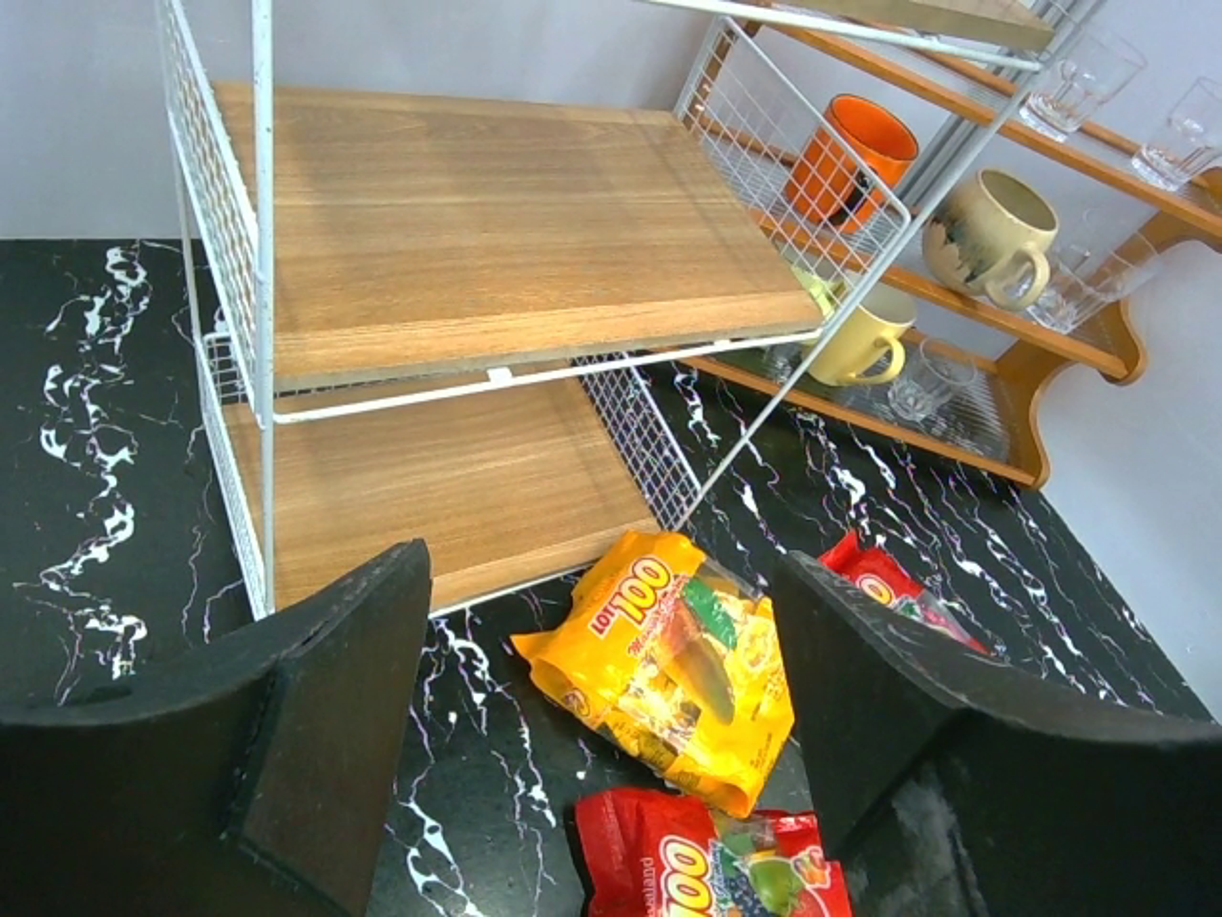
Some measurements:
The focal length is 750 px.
Of the yellow mug seen at (x=871, y=333) and the orange-yellow bag seen at (x=663, y=658), which one is farther from the camera? Answer: The yellow mug
Width of the orange-yellow bag seen at (x=663, y=658) please. A rough figure will do. Answer: 7 inches
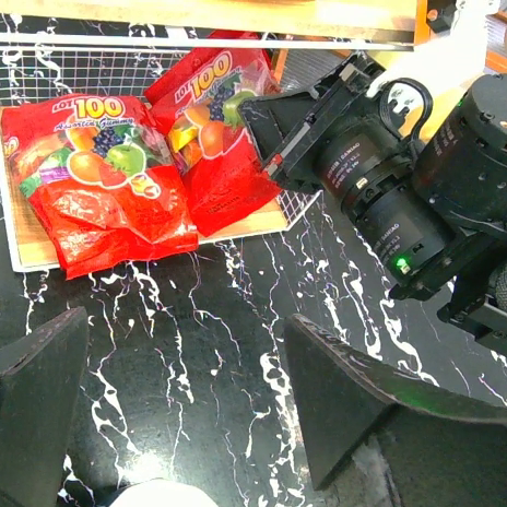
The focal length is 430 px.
Width of the red bag seen at (x=89, y=158) please. A rough figure will do. Answer: 5 inches
